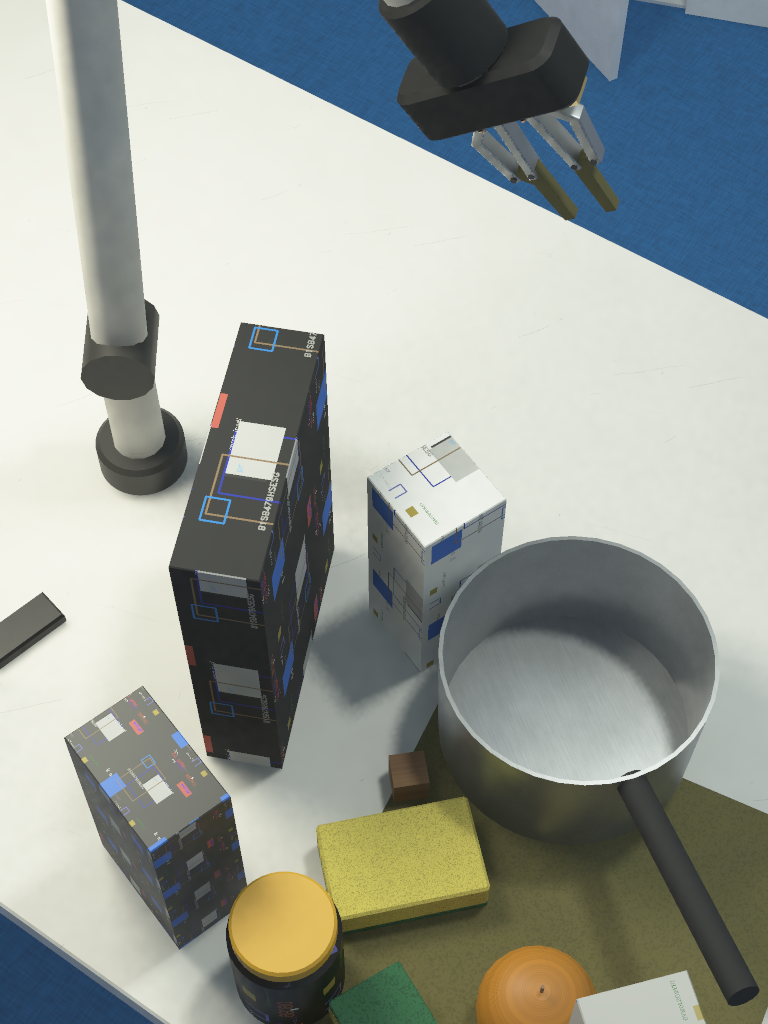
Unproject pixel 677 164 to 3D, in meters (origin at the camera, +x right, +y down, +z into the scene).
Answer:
(0.437, -0.518, 2.577)

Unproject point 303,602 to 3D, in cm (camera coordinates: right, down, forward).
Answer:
(-6.0, 6.7, 128.3)

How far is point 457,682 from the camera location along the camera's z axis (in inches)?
52.89

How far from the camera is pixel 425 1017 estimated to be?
1.176m

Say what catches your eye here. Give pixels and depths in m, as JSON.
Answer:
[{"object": "jar", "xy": [286, 949], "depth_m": 1.117}, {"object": "box", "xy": [160, 815], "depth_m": 1.092}]

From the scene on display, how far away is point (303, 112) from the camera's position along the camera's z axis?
5.529 feet

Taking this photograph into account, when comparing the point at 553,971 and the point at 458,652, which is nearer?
the point at 553,971

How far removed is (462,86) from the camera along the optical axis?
110.3cm

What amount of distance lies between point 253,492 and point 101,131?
25.2cm

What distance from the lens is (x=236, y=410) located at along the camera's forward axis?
45.06 inches

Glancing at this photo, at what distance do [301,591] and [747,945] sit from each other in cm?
40.8

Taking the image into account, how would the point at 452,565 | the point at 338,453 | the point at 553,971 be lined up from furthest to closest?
the point at 338,453 > the point at 452,565 > the point at 553,971

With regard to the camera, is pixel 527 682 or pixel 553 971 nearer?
pixel 553 971

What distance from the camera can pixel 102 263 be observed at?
47.95 inches

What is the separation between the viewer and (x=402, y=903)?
1.216 meters

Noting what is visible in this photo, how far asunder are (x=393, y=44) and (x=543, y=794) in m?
1.780

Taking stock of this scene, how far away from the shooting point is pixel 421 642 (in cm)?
131.1

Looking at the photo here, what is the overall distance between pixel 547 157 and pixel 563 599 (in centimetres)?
137.3
